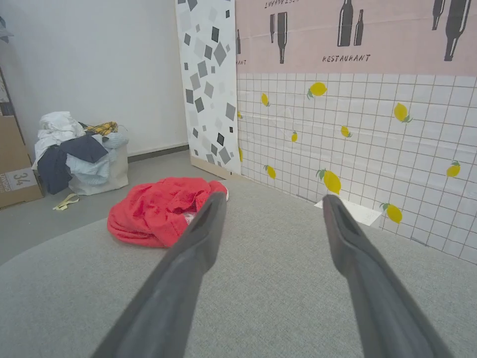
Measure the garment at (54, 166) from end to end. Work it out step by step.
True size ≈ 21.9 cm
Opposite edges: (46, 149), (64, 188)
Size in pixels = √((64 − 46)² + (188 − 149)²) = 43 px
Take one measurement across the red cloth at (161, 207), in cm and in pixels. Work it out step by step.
True size ≈ 16.1 cm
Opposite edges: (126, 242), (191, 178)
Size in pixels = √((191 − 126)² + (242 − 178)²) = 91 px
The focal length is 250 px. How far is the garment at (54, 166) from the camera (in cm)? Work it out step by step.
Depth = focal length × true size / size in pixels = 250 × 21.9 / 43 = 127.3 cm
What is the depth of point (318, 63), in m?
0.900
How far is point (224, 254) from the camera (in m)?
0.347
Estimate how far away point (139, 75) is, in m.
1.733
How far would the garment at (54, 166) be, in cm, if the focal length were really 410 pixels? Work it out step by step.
Depth = focal length × true size / size in pixels = 410 × 21.9 / 43 = 208.8 cm
